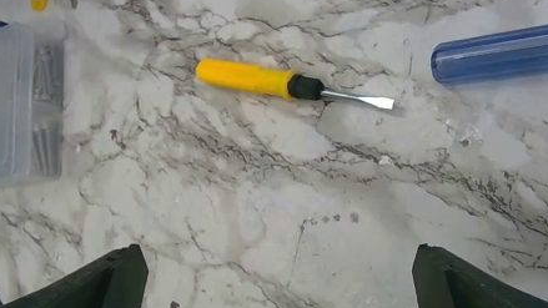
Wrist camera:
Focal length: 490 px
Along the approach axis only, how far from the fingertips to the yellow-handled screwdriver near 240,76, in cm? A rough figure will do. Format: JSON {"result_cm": 19}
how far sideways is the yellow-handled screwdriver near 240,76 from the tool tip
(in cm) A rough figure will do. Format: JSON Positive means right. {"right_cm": -3}
